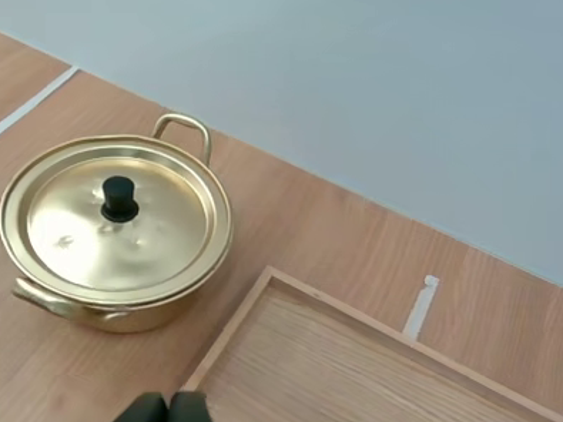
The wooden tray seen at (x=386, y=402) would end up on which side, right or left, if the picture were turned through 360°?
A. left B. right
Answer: B.
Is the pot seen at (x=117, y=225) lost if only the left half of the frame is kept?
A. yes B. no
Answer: B.
